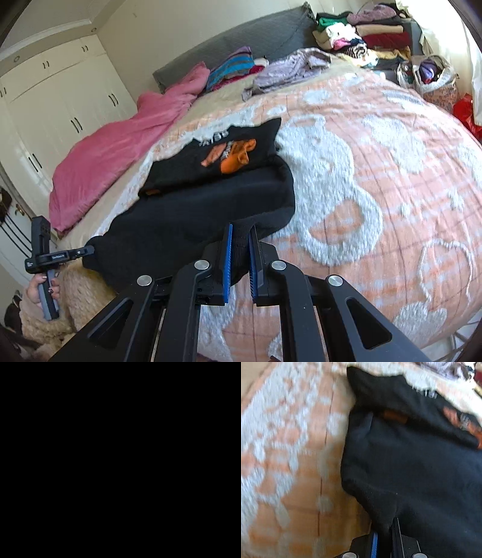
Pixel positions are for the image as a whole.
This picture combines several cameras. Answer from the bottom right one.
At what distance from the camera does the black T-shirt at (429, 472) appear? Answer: Its depth is about 0.215m.
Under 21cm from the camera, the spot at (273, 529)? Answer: Yep.
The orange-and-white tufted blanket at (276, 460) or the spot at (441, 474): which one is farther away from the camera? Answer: The more distant is the spot at (441, 474).
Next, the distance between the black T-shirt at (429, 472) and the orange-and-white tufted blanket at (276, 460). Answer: Looks like 0.187m.
